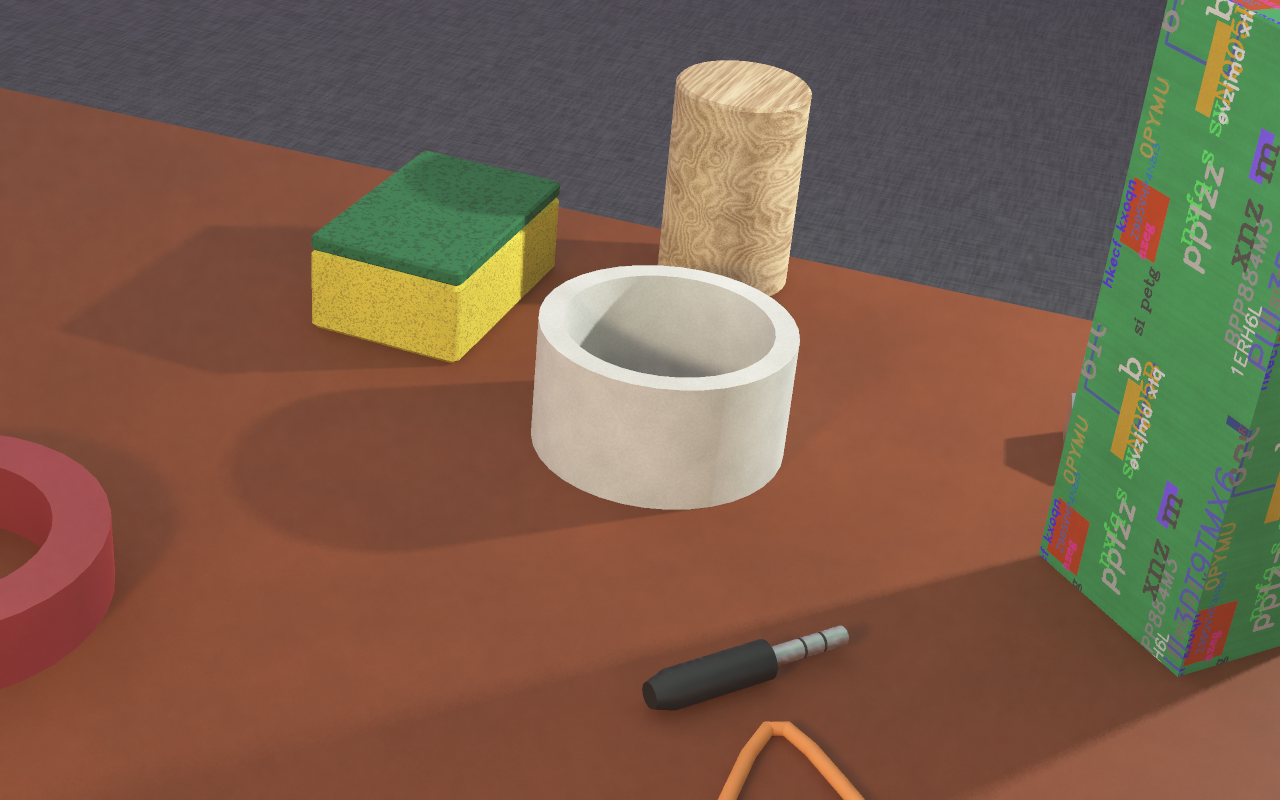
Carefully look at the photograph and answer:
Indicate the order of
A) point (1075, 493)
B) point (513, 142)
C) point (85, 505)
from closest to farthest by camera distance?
point (85, 505), point (1075, 493), point (513, 142)

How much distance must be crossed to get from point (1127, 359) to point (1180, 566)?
66 mm

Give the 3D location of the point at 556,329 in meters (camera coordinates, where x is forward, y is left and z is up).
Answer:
(0.663, 0.029, 0.025)

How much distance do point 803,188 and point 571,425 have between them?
183.7 cm

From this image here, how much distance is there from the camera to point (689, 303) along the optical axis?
2.331 feet

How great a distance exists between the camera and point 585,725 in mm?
555

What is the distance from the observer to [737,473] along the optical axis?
2.164ft

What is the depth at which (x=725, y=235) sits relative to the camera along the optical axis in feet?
2.556

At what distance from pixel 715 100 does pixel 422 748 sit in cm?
32.0

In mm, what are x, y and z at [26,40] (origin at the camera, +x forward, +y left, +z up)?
(2670, 864, 507)

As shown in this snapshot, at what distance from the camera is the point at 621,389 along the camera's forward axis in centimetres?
63.7

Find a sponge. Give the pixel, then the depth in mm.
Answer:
(434, 255), 722 mm

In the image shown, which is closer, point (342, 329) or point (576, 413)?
point (576, 413)

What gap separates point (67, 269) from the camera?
30.40 inches

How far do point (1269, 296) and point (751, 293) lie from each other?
0.213 metres

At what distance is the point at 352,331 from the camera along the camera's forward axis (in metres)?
0.740

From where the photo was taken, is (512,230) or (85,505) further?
(512,230)

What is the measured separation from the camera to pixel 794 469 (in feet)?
2.255

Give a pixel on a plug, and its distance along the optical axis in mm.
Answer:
[732,669], 566 mm
